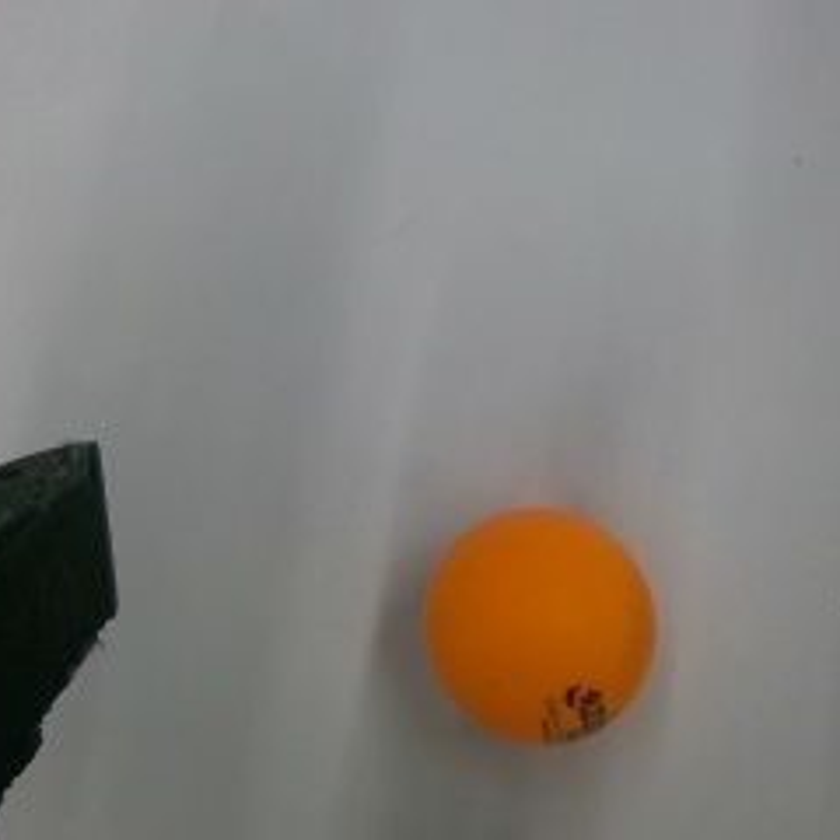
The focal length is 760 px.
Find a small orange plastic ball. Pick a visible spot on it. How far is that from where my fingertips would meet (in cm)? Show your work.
Where the fingertips would meet: at (477, 470), depth ≈ 11.4 cm
Small orange plastic ball: at (537, 624), depth ≈ 11.9 cm
Forward = object depth - fingertip depth = 11.9 - 11.4 = 0.5 cm
Right of the fingertips ≈ 1.0 cm
Down from the fingertips ≈ 2.4 cm
Distance = sqrt(forward^2 + right^2 + down^2) = sqrt(0.5^2 + 1.0^2 + 2.4^2) = 2.6 cm
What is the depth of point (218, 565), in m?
0.167
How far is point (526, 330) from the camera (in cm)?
16.6
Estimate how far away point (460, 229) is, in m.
0.173
